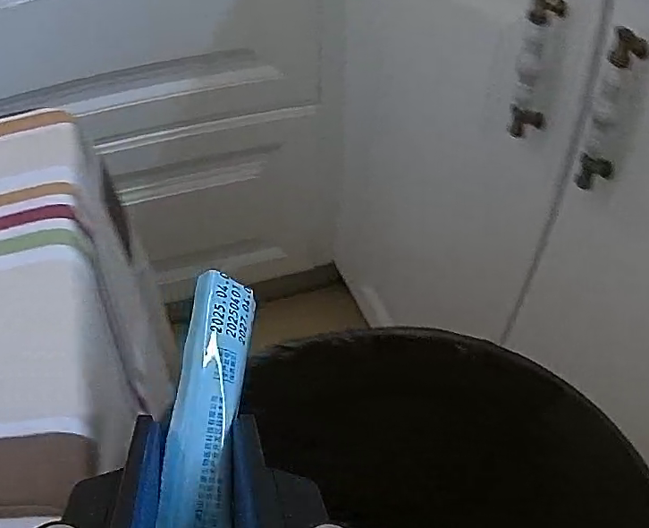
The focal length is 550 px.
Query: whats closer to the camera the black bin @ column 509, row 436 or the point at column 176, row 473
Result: I'd say the point at column 176, row 473.
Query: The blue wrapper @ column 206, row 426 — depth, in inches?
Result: Close to 4.5 inches.
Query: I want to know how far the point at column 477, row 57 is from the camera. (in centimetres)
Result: The camera is 45.7 centimetres from the point at column 477, row 57.
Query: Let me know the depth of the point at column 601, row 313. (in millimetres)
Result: About 390 millimetres from the camera.
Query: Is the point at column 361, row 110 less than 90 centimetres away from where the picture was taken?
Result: Yes
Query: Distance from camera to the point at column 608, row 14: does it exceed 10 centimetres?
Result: Yes
